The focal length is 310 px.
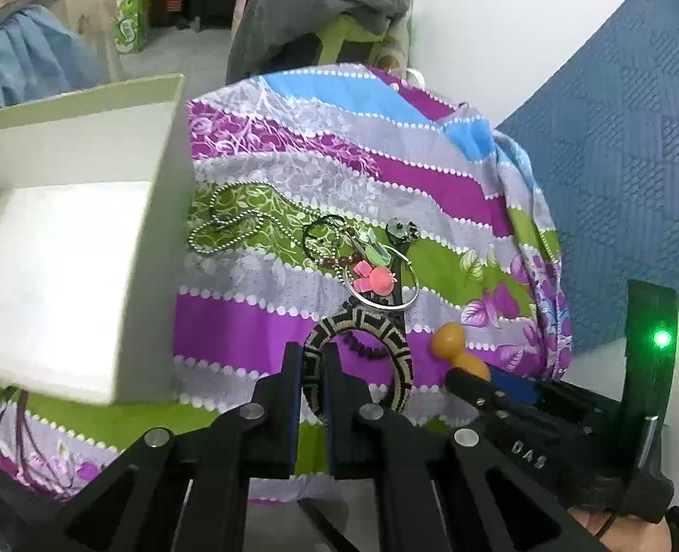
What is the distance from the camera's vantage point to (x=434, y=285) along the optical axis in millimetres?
284

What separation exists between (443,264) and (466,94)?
490mm

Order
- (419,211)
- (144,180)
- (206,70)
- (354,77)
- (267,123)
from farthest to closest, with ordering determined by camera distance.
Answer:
(206,70)
(354,77)
(419,211)
(267,123)
(144,180)

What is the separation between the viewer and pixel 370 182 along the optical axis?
0.300 metres

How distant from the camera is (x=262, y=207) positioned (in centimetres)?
23.8

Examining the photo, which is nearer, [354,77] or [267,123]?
[267,123]

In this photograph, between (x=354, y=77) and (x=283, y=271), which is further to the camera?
(x=354, y=77)

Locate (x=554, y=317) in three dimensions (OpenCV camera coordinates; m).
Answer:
(0.261, 0.051, 0.306)

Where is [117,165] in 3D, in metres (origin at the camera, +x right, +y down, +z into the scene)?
(-0.178, -0.090, 0.191)

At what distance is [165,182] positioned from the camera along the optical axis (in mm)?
131

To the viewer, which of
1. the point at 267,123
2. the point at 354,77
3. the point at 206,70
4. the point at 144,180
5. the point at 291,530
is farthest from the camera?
the point at 206,70

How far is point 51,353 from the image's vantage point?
0.146m

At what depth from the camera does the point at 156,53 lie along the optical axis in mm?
903

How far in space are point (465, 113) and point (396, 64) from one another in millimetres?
459

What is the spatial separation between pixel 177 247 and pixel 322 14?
1.943ft

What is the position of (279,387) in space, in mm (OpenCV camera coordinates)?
(-18, 34, 88)

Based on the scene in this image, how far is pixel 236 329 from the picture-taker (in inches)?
7.86

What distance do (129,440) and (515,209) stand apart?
1.488 ft

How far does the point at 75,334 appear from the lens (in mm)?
159

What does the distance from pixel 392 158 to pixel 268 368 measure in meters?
0.272

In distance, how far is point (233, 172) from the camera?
0.241 m

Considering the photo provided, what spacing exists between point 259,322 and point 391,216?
0.172m

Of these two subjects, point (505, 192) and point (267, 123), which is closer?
point (267, 123)
